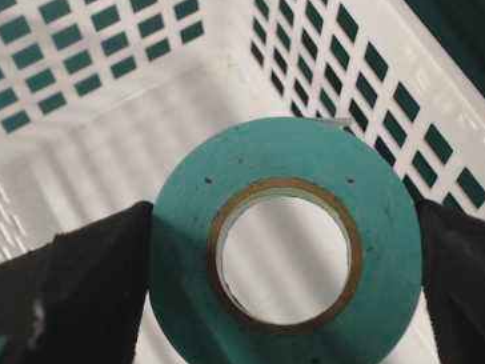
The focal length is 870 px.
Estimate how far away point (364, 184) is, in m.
0.157
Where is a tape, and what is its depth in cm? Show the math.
Location: (260, 159)
Endpoints: (152, 253), (420, 263)
Span in the image = √((420 - 152)² + (263 - 253)²) = 268 px
Actual span ≈ 4.6 cm
Distance from the camera = focal length × actual span / span in the image = 870 × 4.6 / 268 = 14.9 cm
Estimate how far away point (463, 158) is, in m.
0.230
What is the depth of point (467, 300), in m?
0.125
